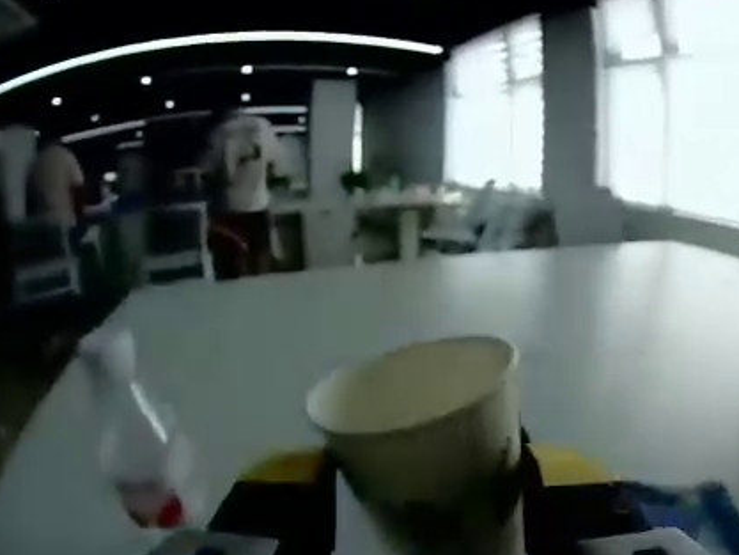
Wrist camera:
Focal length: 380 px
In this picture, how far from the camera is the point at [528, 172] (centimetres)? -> 315.6 cm.
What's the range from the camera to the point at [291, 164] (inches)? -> 218.0 in.
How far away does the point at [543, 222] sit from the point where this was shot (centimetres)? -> 241.4 cm.
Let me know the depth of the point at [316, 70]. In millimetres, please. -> 4868 mm.
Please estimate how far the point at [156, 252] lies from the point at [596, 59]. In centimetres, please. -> 338.0 cm.
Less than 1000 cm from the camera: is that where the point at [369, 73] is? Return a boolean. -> True
